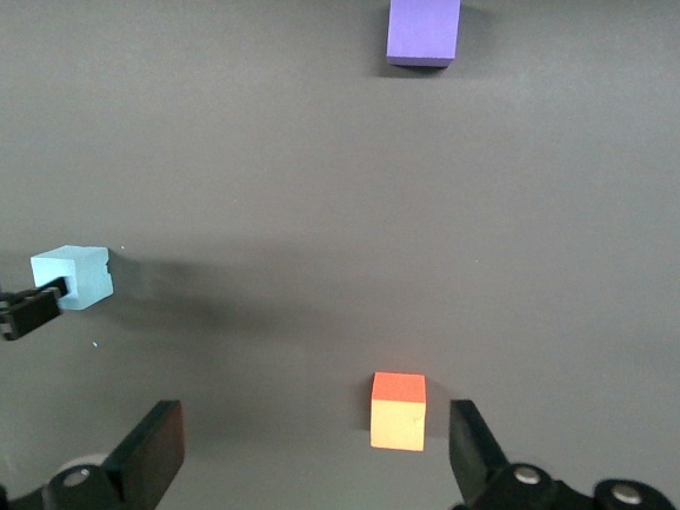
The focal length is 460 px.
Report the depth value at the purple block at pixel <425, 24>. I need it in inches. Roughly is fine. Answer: 16 inches
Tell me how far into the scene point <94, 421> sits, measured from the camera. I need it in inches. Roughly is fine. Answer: 25 inches
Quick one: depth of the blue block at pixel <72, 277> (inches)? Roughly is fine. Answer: 21 inches
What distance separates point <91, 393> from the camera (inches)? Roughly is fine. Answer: 25 inches
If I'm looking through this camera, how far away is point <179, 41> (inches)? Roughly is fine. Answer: 19 inches
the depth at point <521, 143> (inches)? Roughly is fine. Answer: 19 inches
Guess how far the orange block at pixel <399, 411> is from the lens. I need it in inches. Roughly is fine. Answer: 20 inches
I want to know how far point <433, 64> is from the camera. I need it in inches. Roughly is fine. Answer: 17 inches
